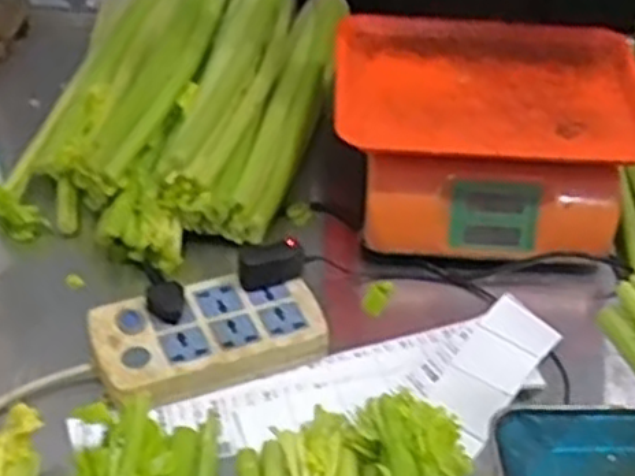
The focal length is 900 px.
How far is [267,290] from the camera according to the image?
76.1cm

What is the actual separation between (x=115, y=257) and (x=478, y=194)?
33.0 centimetres

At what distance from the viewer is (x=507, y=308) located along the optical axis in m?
0.74

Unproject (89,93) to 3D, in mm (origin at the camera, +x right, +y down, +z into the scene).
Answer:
(-221, -138, 924)

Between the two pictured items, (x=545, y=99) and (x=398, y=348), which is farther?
(x=545, y=99)

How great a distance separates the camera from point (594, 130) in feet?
2.70

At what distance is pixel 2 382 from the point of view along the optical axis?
778mm

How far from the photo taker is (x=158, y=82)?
0.92 m

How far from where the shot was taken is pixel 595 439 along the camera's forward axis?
1.835 ft

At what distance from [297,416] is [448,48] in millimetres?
426

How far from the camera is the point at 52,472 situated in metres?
0.70

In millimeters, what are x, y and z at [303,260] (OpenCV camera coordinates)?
(-12, 20, 764)

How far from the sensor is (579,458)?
0.55 meters

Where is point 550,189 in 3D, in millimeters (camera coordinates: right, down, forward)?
(210, -43, 810)

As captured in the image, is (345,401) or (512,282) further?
(512,282)

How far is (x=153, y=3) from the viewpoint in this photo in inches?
41.80

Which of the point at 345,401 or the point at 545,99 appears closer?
the point at 345,401

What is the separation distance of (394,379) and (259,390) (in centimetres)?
11.0

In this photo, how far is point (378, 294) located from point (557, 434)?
0.897ft

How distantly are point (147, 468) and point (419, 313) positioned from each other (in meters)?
0.30

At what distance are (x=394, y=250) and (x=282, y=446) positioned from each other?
0.28 metres
